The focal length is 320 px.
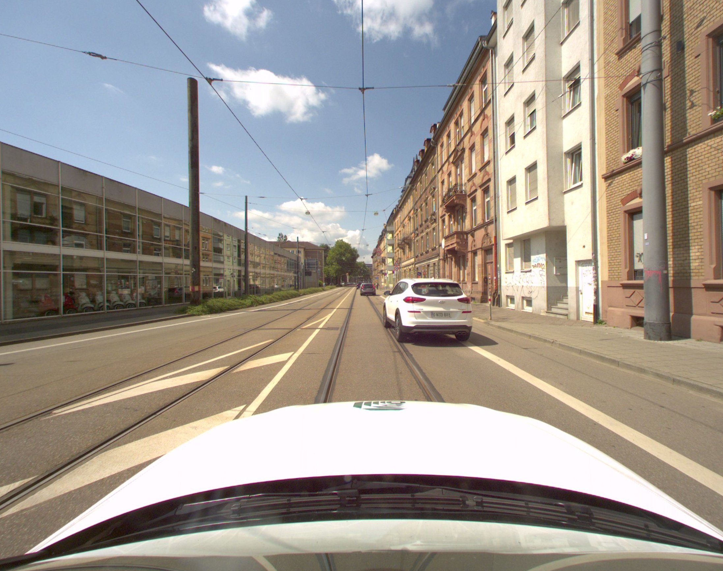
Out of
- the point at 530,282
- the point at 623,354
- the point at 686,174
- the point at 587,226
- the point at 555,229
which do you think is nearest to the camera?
the point at 623,354

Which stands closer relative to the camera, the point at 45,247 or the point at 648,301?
the point at 648,301

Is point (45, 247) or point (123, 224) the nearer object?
point (45, 247)

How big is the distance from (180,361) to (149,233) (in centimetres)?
2569

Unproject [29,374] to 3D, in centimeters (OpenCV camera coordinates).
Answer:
(-568, 151, 578)

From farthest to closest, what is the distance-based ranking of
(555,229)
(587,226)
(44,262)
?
(44,262) → (555,229) → (587,226)

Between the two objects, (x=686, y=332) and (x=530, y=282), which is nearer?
(x=686, y=332)

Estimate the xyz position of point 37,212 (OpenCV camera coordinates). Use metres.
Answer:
(-20.03, -4.51, 20.67)

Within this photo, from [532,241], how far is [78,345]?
16.1 m

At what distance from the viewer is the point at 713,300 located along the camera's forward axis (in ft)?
21.7

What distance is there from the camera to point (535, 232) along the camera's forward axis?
43.2 feet

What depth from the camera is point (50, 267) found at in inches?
660

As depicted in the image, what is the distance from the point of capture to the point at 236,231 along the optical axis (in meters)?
32.5

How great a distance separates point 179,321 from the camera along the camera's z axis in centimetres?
1416

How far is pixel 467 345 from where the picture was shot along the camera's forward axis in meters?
7.67

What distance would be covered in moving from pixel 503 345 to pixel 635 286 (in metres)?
4.62

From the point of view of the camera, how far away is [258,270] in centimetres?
3945

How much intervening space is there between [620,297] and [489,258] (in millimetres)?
10456

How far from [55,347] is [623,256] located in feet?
51.3

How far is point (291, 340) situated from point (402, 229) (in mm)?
48049

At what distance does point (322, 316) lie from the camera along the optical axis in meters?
14.5

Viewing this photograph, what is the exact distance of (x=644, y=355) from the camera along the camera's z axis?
5808 mm

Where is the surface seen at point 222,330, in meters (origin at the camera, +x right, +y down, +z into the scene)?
(-4.49, 1.43, 10.64)
